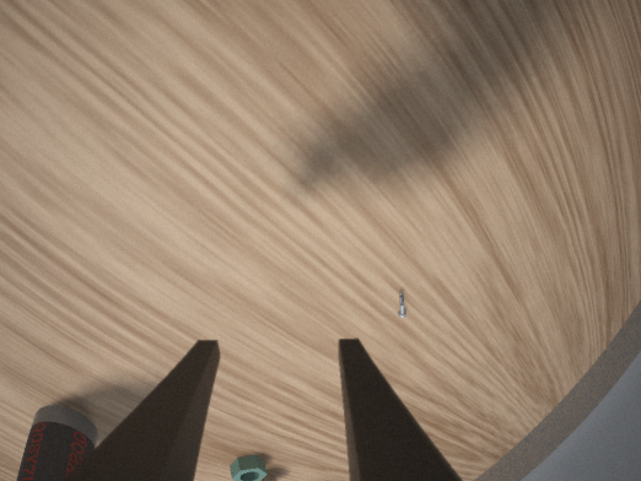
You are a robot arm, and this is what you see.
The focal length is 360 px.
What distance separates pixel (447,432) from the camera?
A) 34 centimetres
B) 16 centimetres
A) 34 centimetres
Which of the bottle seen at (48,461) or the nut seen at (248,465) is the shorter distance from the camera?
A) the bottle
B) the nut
A) the bottle
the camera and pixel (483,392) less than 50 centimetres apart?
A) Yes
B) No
A) Yes
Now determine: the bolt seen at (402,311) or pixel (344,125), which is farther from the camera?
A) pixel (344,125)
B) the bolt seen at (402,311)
B) the bolt seen at (402,311)
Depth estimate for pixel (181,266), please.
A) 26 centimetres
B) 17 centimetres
B) 17 centimetres
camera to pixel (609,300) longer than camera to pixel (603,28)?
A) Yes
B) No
A) Yes
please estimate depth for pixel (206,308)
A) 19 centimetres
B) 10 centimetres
A) 19 centimetres
